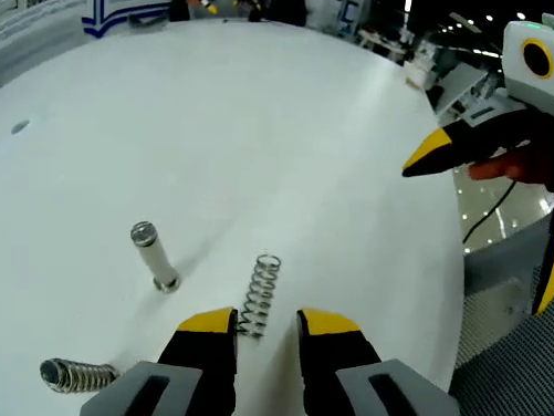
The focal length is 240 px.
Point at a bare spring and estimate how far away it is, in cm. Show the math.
Position in the image: (260, 290)
Edge pixels: (246, 292), (272, 299)
Apparent span = √((272 − 246)² + (299 − 292)²) = 27 px
Actual span ≈ 1.6 cm
Depth = focal length × actual span ÷ apparent span = 240 × 1.6 ÷ 27 = 14.2 cm
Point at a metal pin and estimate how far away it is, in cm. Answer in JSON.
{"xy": [154, 256], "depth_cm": 9.4}
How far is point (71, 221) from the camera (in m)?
0.139
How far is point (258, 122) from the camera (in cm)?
26.7
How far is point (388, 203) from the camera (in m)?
0.213
